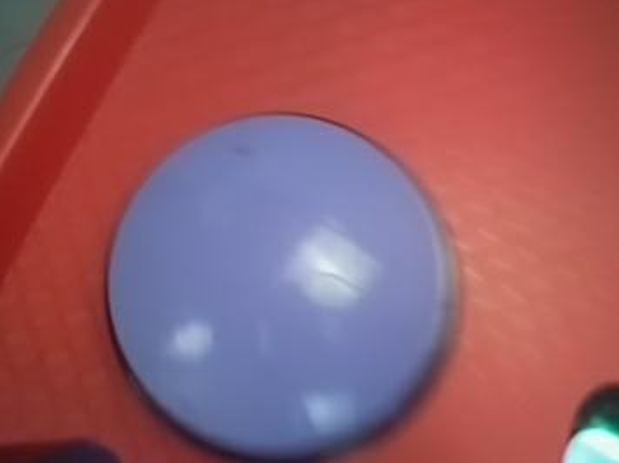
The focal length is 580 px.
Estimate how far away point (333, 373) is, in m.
0.116
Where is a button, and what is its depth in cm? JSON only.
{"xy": [280, 283], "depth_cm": 11.7}
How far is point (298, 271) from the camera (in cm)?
11.8
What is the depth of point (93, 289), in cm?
14.6
